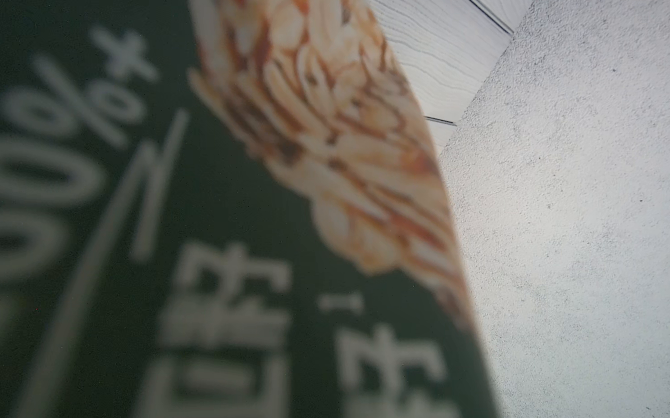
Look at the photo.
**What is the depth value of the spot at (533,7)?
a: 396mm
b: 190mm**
a

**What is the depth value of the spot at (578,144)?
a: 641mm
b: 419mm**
b

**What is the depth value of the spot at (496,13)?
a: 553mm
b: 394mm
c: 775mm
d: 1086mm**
b

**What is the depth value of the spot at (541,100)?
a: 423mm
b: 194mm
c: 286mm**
a

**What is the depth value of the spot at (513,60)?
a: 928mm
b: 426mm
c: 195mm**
b

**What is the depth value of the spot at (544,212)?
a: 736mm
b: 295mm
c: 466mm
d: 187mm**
c

